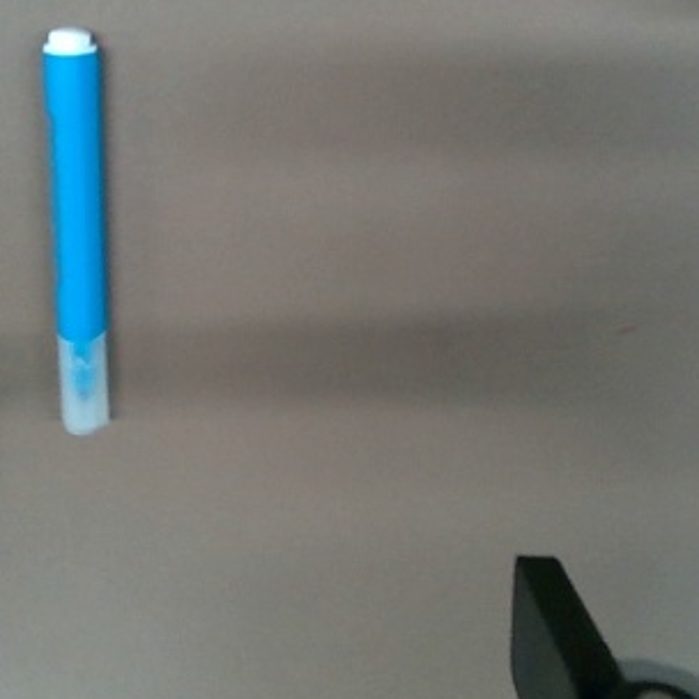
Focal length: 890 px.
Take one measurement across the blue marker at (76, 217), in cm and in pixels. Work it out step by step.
Physical span ≈ 13.4 cm
Endpoints: (71, 28), (82, 433)
Span in pixels = √((82 − 71)² + (433 − 28)²) = 405 px
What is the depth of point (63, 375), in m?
0.295
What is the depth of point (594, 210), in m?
0.295
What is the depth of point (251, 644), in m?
0.349
